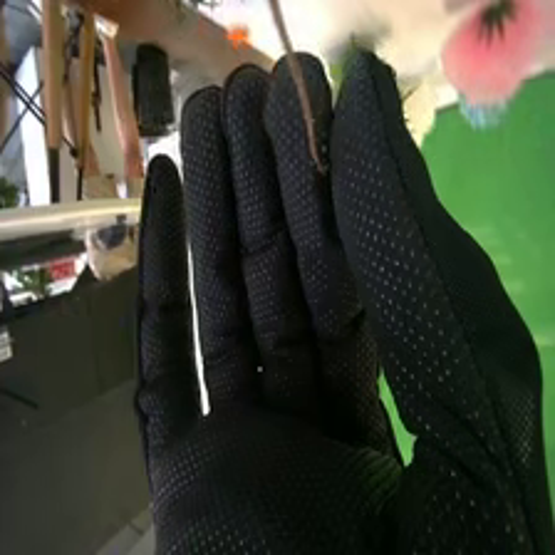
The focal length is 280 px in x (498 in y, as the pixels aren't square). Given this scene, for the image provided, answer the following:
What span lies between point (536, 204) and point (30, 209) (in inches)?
57.88

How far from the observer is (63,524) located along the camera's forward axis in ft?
1.988

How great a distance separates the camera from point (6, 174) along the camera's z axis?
79.11 inches

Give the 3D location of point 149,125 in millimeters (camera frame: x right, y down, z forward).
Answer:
(-966, -627, 2061)

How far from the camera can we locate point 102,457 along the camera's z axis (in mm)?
664

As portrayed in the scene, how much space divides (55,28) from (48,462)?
1.731 ft

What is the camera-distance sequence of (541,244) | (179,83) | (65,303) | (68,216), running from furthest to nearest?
(179,83) → (541,244) → (65,303) → (68,216)

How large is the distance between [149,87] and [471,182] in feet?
6.512

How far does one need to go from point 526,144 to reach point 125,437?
1.426 m

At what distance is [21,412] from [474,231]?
145.9 centimetres

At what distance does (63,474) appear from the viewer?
610mm

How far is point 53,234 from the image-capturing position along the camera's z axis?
660mm

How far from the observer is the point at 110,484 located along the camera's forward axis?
2.206ft

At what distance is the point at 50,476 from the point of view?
1.951 ft

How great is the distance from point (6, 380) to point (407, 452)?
145.0cm

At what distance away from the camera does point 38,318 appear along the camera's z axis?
0.601 metres

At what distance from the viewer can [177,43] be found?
2.000m

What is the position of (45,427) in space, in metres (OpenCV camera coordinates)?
(-0.502, 0.183, 0.594)

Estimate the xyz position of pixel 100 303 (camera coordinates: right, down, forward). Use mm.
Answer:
(-442, 38, 682)

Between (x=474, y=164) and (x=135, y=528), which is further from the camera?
(x=474, y=164)

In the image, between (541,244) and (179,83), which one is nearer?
(541,244)

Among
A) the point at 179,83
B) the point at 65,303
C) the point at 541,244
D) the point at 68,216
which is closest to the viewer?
the point at 68,216

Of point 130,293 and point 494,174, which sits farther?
point 494,174
